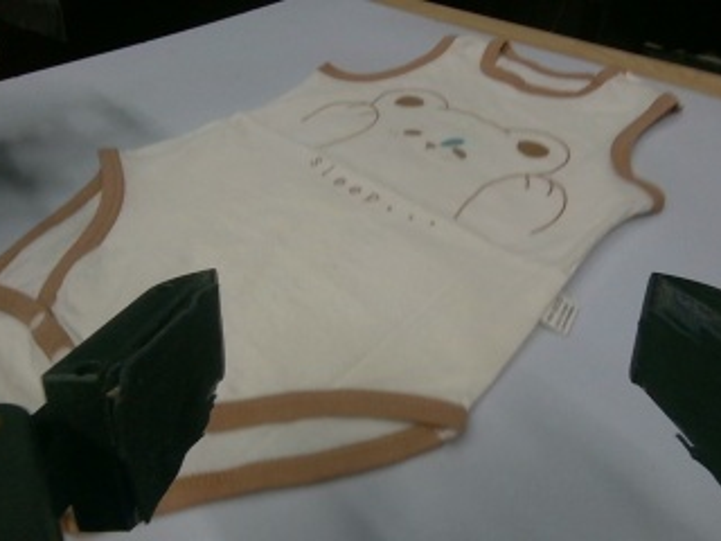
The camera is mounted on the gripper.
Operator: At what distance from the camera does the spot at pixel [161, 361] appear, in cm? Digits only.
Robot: 7.0
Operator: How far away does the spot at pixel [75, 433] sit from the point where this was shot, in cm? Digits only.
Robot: 6.2
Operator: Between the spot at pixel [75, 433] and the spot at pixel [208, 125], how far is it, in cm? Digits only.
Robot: 34.7
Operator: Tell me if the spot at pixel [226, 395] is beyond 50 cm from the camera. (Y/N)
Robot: N.
